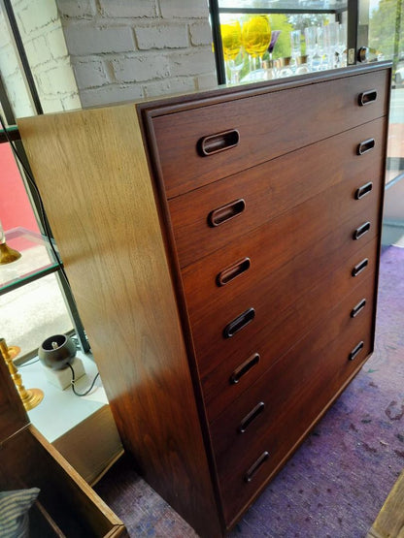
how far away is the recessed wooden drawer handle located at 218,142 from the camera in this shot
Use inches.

Roughly 44 inches.

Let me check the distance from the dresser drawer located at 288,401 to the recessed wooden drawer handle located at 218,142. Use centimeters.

Estimated: 83 centimeters.

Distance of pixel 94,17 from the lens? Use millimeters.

I'd estimate 1353 millimeters.

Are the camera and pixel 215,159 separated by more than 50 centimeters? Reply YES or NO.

YES.

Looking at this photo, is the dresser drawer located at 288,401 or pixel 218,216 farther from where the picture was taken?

That would be the dresser drawer located at 288,401.

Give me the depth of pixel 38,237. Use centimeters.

The depth is 158 centimeters.

